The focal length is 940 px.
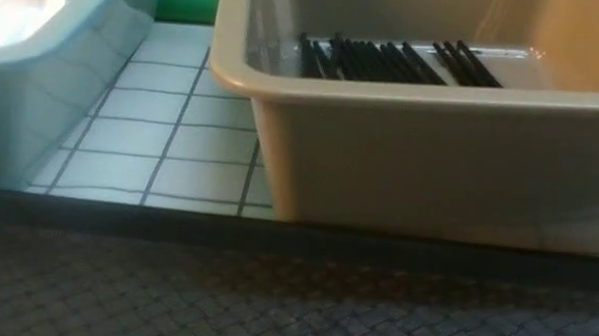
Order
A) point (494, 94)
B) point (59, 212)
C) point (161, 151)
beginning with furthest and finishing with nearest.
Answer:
point (161, 151) → point (59, 212) → point (494, 94)

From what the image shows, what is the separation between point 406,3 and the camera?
2.120ft

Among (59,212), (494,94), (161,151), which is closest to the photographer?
(494,94)

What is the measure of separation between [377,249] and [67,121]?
0.189 meters

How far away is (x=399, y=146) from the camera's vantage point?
0.388 meters

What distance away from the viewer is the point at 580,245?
17.03 inches

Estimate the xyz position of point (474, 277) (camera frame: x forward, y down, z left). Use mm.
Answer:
(410, 48, -77)

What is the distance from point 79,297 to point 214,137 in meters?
0.159

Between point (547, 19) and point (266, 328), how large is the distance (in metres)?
0.356

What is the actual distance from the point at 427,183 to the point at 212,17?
0.319 meters

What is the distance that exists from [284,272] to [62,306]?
9.5 cm

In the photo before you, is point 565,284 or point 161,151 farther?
point 161,151

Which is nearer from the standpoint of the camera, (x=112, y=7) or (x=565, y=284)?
(x=565, y=284)

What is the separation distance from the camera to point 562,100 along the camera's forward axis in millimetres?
368

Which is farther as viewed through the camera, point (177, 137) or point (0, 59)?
point (177, 137)

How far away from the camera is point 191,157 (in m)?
0.501

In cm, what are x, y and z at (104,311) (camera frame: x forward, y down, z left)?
(37.9, 5.8, 7.9)

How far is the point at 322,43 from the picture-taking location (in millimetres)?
653

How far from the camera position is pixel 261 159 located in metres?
0.502

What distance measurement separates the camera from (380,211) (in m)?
0.416

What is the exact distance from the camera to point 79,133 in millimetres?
521

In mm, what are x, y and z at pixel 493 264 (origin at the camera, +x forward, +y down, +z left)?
(410, 42, -85)

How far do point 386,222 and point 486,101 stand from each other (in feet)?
0.270
